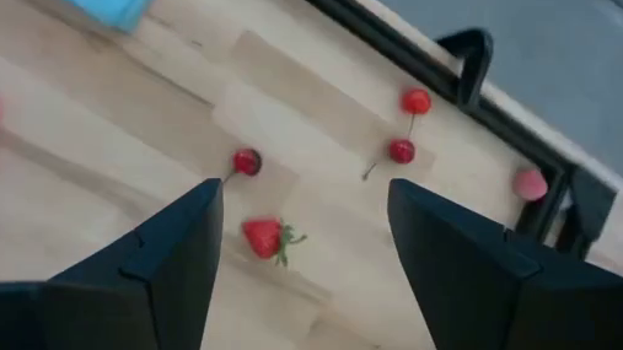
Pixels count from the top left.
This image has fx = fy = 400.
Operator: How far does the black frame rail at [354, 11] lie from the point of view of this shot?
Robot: about 39.5 cm
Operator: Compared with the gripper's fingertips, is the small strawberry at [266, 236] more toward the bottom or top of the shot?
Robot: bottom
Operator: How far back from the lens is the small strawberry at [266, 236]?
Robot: about 36.0 cm
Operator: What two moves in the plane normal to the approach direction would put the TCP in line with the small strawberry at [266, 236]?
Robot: left: 2.3 cm, down: 16.0 cm
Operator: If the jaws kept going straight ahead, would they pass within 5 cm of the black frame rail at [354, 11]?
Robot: no
